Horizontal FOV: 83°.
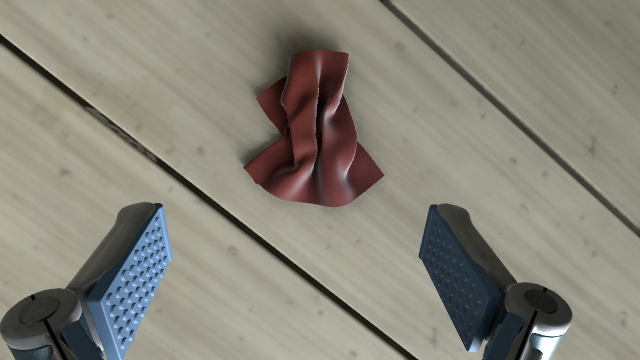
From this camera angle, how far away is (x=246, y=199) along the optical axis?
0.275 metres

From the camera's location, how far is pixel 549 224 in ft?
0.969

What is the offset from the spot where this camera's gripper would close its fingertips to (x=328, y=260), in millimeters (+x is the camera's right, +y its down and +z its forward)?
(14, 44, 149)

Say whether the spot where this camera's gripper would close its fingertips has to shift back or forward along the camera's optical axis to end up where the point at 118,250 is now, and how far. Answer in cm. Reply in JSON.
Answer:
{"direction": "back", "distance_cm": 3.3}

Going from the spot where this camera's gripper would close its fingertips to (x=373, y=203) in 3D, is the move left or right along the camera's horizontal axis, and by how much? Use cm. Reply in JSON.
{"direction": "right", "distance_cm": 4.9}

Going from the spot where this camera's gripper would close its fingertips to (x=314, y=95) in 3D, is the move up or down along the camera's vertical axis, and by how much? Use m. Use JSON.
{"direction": "up", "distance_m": 0.079}

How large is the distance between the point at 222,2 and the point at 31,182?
7.45 inches

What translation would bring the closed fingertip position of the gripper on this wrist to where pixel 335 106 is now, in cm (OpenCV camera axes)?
(1.9, -7.2, 12.5)

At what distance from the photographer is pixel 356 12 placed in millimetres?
270

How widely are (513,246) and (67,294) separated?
30.1 centimetres

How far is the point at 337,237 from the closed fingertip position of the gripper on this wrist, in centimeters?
15.2

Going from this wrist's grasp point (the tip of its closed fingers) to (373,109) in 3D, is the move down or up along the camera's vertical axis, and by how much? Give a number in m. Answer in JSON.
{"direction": "up", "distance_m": 0.073}

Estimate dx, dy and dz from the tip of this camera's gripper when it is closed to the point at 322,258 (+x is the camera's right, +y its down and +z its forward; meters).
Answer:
(0.010, 0.042, 0.148)

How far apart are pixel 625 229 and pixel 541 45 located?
0.549 ft

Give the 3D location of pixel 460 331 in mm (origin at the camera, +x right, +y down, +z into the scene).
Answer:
(43, 46, 110)

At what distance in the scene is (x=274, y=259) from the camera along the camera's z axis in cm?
28.0

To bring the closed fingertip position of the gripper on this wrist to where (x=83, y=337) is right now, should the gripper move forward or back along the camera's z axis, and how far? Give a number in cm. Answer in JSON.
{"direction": "back", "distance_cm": 5.7}

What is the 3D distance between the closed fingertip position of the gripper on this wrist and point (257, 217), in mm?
148

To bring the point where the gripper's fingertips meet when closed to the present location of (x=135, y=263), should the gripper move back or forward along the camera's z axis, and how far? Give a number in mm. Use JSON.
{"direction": "back", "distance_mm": 29}

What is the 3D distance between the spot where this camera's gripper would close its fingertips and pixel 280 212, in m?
0.145
